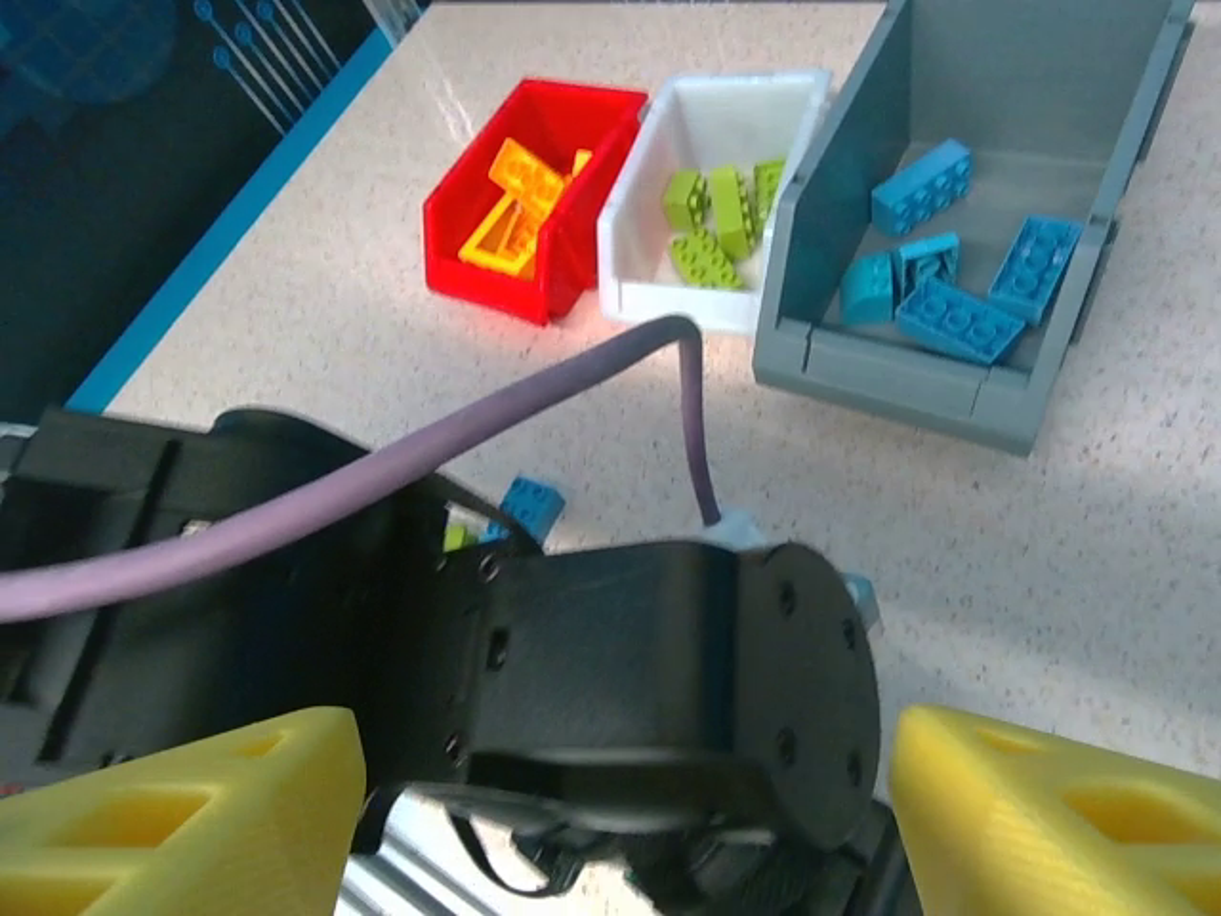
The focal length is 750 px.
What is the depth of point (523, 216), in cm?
57.3
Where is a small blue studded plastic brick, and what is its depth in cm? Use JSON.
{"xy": [939, 315], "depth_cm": 43.4}
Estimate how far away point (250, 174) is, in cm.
82.2
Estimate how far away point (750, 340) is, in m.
0.499
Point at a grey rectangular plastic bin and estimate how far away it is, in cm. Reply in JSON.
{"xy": [1054, 86], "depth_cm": 44.7}
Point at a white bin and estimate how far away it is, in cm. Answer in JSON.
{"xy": [706, 123], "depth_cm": 54.3}
